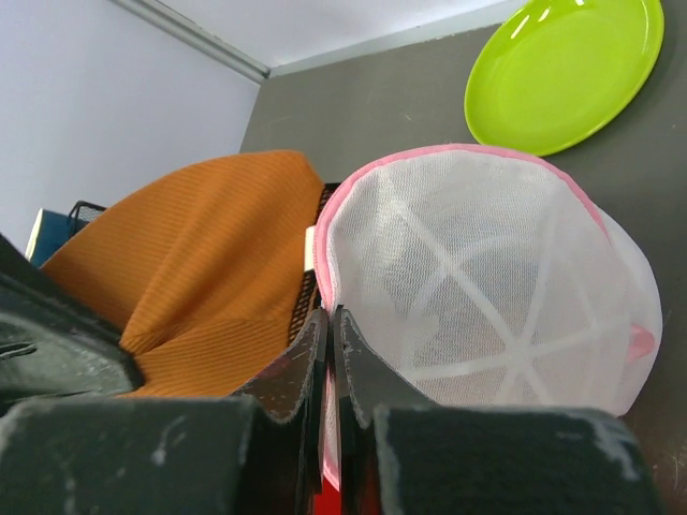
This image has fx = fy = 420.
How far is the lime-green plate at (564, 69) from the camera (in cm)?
34.4
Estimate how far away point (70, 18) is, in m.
0.648
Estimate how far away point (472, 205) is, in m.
0.163
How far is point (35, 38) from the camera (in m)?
0.630
